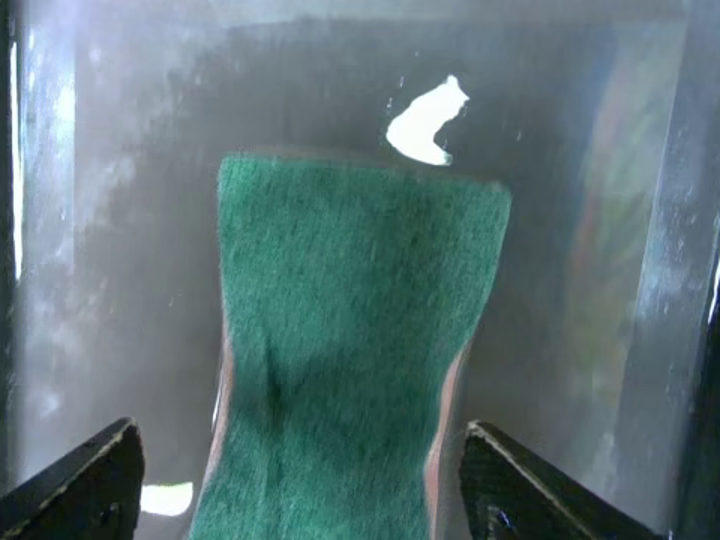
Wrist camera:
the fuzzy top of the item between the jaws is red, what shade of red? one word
Green
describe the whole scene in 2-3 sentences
A sponge with a fuzzy green top and pinkish sides lies on a shiny grey surface that looks like the bottom of a clear plastic container. Two dark gripper jaws come in from the lower corners, one on each side of the sponge. Bright white glare shows above the sponge and at the lower left.
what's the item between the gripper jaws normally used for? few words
Scrubbing dishes and surfaces
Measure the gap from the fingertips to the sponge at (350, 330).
approx 2.5 centimeters
